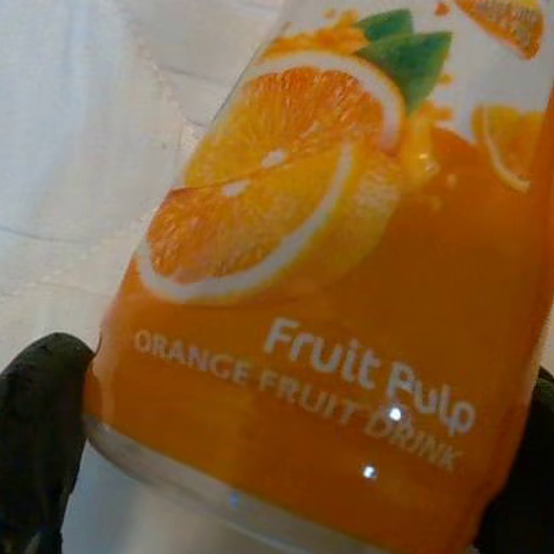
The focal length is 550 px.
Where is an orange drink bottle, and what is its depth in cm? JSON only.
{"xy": [363, 272], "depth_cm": 6.6}
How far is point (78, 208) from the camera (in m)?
0.121
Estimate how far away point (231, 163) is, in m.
0.078
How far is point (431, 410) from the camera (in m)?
0.064
